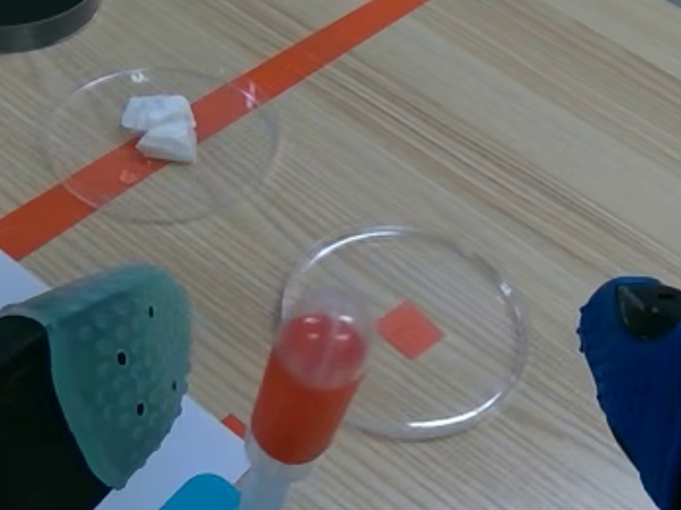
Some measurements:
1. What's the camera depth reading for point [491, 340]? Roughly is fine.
0.29 m
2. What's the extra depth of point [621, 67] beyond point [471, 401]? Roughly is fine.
0.14 m
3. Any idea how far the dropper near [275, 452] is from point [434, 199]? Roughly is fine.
0.23 m
